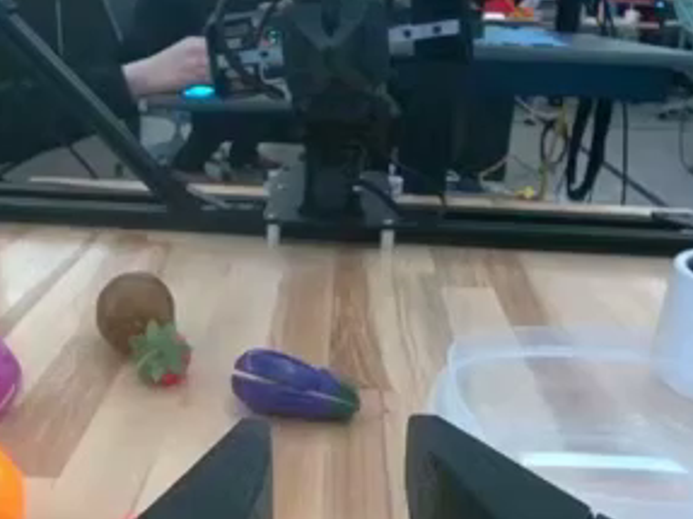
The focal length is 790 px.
> Which lies at the greater depth: the spot at pixel (645, 51) or the spot at pixel (165, 184)?
It's the spot at pixel (645, 51).
> distance from camera to the spot at pixel (71, 235)? Round it.
That's 72 centimeters.
> Would you say the spot at pixel (54, 259) is behind the spot at pixel (612, 457), depth-wise, from the camera's view?
yes
> Which is at a greater distance from the camera, the spot at pixel (78, 220) or the spot at pixel (138, 464)?
It would be the spot at pixel (78, 220).
